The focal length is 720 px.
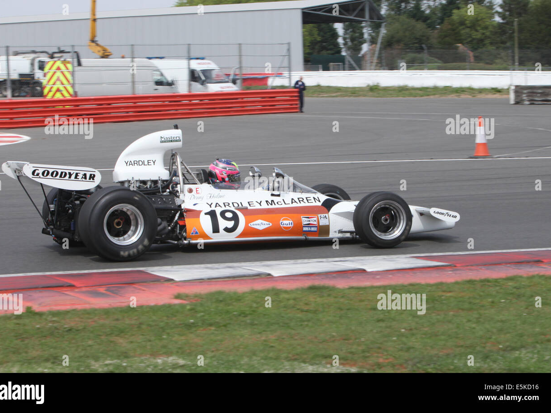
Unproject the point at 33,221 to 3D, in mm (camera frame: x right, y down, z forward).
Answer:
(-3248, 196, 9634)

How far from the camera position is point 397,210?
8.28 m

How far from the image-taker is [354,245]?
861 centimetres

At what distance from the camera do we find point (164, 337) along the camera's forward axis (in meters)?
4.90

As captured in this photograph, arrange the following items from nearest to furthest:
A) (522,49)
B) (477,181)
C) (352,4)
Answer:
(477,181), (522,49), (352,4)

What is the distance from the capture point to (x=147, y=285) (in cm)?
658

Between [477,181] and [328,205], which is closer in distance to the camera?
[328,205]

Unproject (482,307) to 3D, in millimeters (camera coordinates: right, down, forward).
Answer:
(1641, 802, 5738)

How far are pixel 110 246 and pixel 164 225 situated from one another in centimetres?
73

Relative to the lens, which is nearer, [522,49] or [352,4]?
[522,49]

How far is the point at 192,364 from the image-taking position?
4351 millimetres

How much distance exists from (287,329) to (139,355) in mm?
1109

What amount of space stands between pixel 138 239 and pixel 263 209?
4.70ft

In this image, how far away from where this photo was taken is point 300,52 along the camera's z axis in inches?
1879

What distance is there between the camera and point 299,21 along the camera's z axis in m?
47.5

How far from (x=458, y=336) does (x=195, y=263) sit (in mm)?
3480

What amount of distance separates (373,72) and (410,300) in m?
38.0

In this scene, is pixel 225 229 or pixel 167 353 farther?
pixel 225 229

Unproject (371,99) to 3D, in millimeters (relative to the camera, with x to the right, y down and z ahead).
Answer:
(4659, -5229, 35170)

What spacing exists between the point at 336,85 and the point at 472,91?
357 inches

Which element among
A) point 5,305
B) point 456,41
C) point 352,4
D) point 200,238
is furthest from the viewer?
point 456,41

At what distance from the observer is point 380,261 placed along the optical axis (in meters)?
7.61
